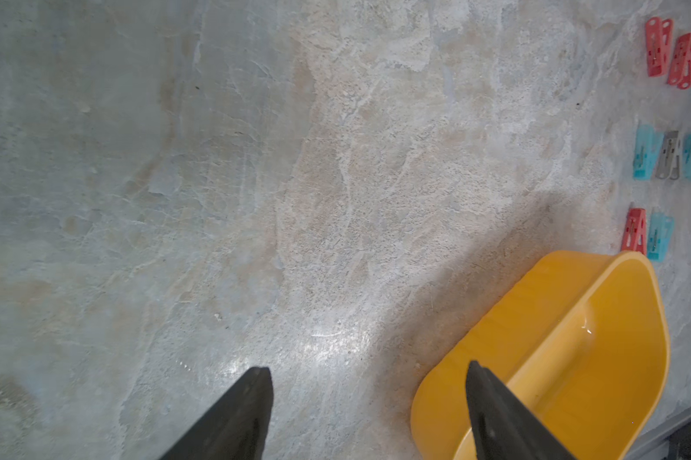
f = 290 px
Along the tool axis, the red clothespin @ (658, 27) sits beyond the tool tip by 30.3cm.
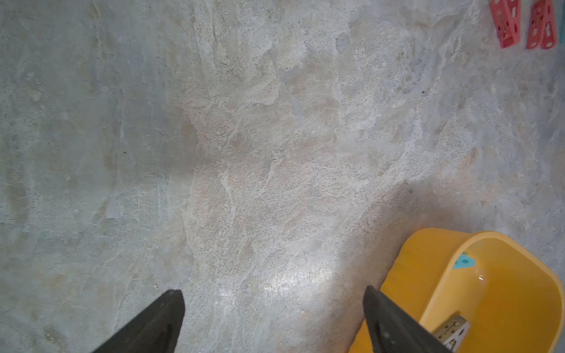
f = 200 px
Along the tool axis, the red clothespin @ (511, 12) sits beyond the tool tip by 23.0cm.
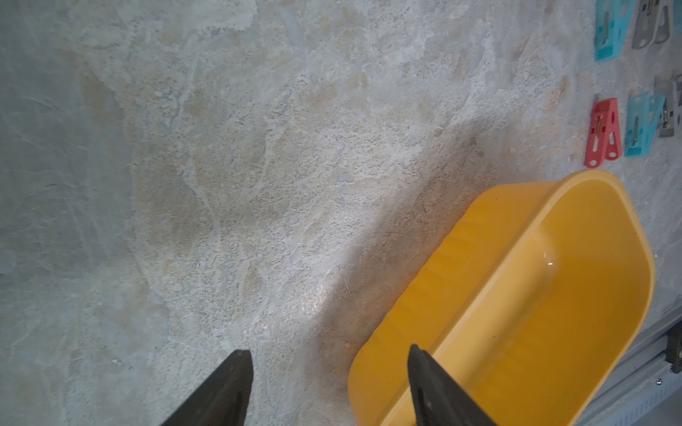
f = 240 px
Along the tool axis, the red clothespin @ (605, 147) sits beyond the tool tip by 16.3cm.
